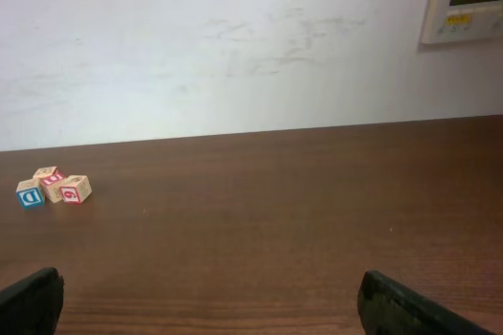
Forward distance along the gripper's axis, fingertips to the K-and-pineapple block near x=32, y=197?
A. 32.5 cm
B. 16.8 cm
A
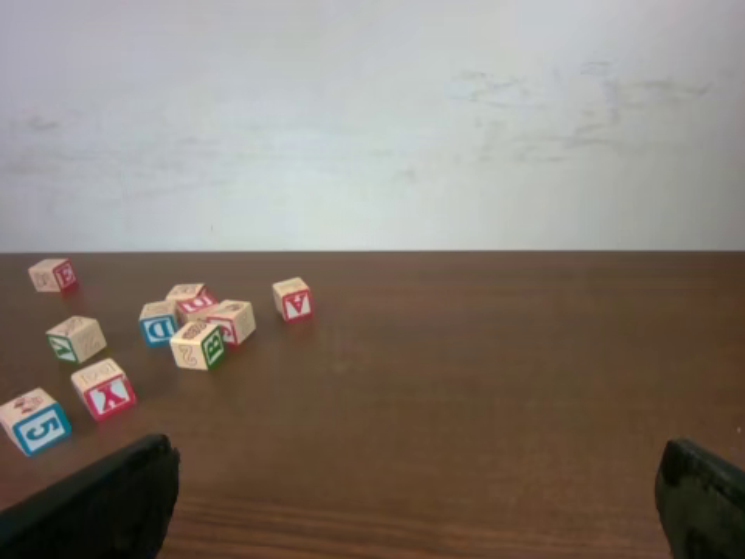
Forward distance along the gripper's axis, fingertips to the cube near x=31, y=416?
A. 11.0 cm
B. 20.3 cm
B
